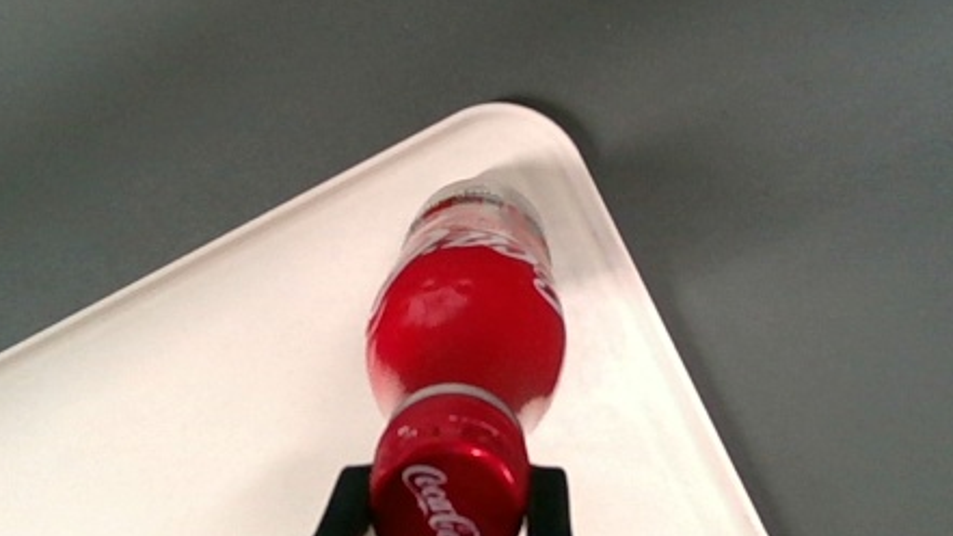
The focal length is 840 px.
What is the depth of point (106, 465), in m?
0.348
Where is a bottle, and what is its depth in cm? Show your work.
Location: (465, 323)
Edges: (372, 387), (556, 387)
Apparent span = 556 - 372 = 184 px
Physical span ≈ 4.2 cm
Depth = focal length * physical span / apparent span = 840 * 4.2 / 184 = 19.2 cm
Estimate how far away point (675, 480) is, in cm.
33.0
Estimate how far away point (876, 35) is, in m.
0.299
